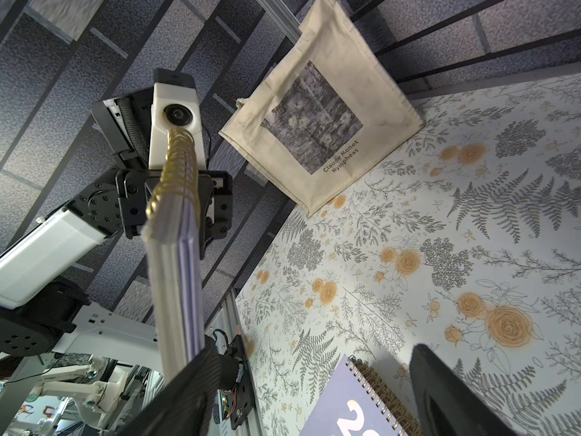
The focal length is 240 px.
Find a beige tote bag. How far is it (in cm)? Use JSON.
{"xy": [328, 114], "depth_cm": 53.0}
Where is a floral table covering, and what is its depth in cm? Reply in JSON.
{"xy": [481, 251], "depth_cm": 31.6}
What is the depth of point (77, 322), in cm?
38.5
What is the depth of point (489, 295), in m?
0.287
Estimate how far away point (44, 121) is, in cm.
54.5
